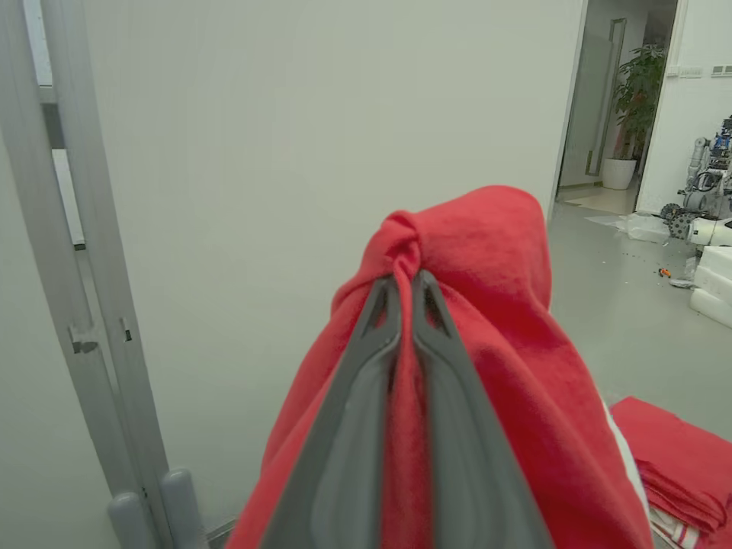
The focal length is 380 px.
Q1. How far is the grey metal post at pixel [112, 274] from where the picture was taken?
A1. 45.6 centimeters.

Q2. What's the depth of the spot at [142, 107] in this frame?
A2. 41.7 centimeters.

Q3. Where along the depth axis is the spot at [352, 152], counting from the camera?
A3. 57.7 centimeters.

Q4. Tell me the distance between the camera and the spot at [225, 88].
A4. 45.6 centimeters.

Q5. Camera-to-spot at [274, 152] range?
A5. 51.1 centimeters.

